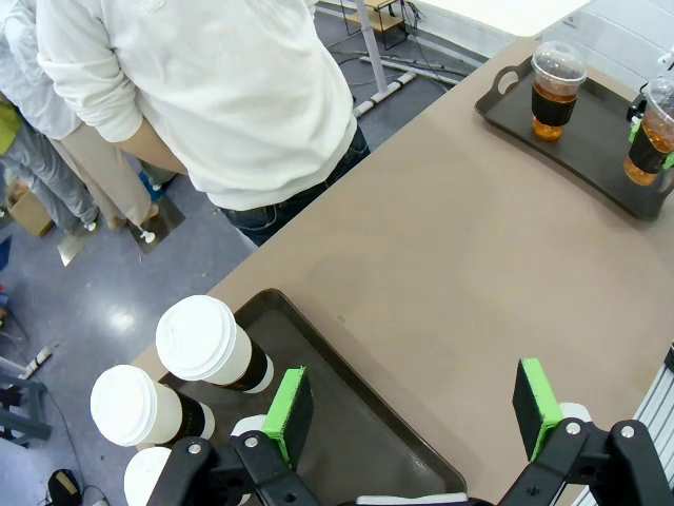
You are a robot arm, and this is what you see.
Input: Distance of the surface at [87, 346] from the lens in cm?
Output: 166.5 centimetres
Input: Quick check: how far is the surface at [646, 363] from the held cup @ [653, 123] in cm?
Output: 32.1 centimetres
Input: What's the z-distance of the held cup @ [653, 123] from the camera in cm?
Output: 33.8 centimetres
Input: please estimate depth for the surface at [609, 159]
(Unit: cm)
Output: 55.2 centimetres
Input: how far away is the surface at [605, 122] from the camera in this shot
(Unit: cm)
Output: 59.1 centimetres
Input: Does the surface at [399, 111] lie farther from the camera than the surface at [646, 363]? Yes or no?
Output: yes
